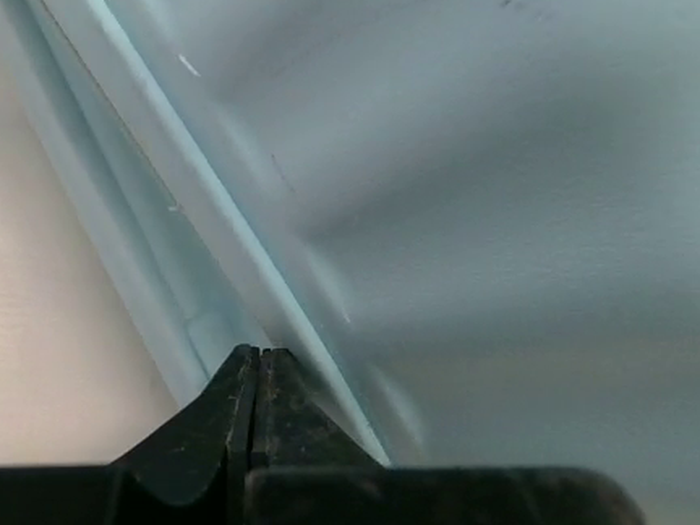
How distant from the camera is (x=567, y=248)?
13.0cm

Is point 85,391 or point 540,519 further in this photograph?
point 85,391

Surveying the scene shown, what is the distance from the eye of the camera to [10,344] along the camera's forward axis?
0.761 ft

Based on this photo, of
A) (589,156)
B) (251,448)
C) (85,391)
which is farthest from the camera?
(85,391)

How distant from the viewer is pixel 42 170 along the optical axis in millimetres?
252

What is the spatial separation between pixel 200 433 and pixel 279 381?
2.9cm

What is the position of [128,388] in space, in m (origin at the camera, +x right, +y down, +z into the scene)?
(-0.092, 0.052, 0.253)

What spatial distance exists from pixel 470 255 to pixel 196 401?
0.216ft

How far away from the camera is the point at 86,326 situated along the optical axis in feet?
0.817

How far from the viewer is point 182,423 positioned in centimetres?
9.5

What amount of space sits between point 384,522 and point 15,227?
0.252m

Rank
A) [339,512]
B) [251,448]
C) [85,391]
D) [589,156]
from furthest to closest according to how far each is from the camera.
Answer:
1. [85,391]
2. [589,156]
3. [251,448]
4. [339,512]

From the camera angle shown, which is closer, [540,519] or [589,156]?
[540,519]

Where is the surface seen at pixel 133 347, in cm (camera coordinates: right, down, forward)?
(-9.2, 3.5, 25.8)

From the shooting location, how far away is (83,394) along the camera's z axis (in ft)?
0.798

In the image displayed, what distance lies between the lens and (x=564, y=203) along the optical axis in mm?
130

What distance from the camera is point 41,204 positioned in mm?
249

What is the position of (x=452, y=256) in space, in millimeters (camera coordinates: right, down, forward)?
(22, -1, 139)

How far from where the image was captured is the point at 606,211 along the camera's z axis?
0.127m

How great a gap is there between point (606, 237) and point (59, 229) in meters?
0.210

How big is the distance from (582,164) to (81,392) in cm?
20.4
